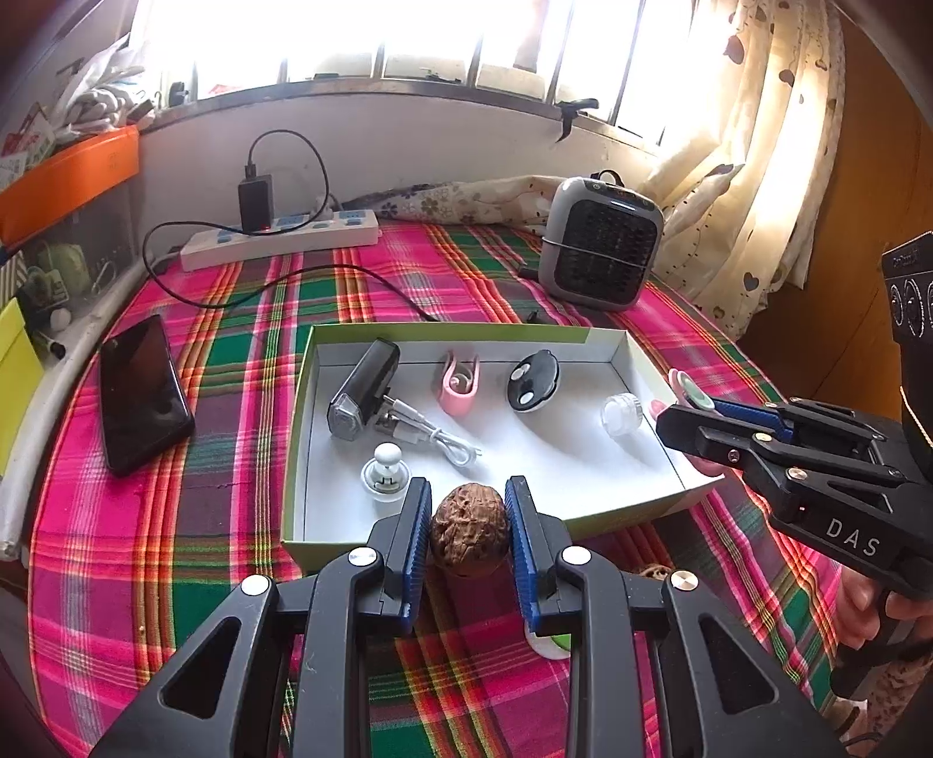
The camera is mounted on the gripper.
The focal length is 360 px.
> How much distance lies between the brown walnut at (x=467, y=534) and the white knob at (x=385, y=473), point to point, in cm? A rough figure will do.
8 cm
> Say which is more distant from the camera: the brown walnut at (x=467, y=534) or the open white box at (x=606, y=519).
the open white box
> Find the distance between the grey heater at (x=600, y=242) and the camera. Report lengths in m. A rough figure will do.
0.31 m
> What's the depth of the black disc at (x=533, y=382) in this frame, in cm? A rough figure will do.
23 cm
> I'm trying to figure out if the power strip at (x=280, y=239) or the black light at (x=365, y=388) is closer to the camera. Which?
the black light
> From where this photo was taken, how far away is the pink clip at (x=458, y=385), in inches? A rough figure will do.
9 in
